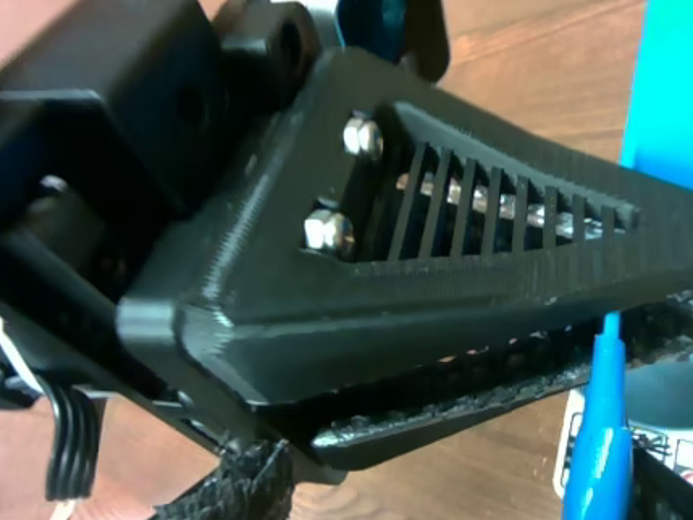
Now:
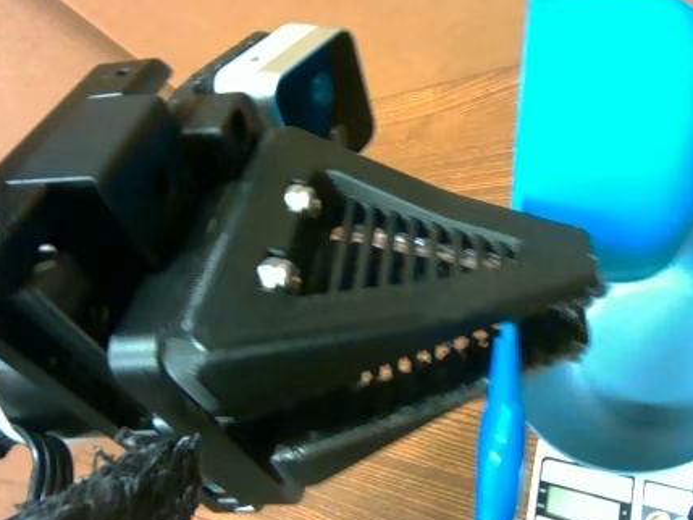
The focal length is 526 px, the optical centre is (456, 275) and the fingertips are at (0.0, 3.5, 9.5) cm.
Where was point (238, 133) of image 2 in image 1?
[291, 51]
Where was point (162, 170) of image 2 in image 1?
[192, 91]
